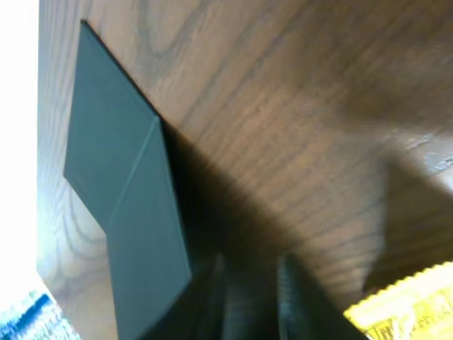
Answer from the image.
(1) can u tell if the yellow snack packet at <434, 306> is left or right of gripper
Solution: I'm going with right.
